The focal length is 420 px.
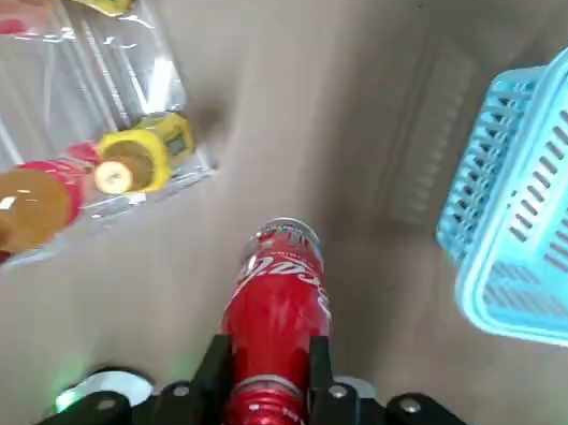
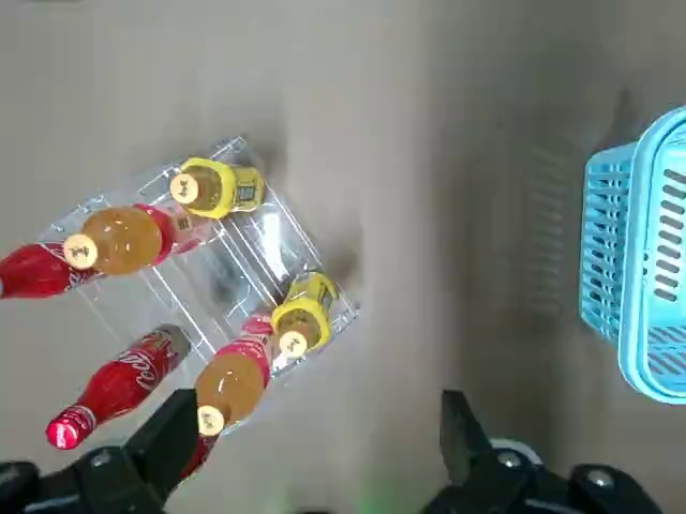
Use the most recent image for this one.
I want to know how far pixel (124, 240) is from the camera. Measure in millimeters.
Around 368 mm.
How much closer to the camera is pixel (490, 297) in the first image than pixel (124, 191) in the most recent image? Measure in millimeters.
89 mm.
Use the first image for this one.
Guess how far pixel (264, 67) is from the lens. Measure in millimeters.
Around 532 mm.
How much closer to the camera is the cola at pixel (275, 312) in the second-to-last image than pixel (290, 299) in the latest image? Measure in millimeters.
335 mm.
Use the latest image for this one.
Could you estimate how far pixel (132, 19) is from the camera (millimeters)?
Around 573 mm.
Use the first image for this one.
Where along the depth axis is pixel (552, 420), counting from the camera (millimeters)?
Around 752 mm.
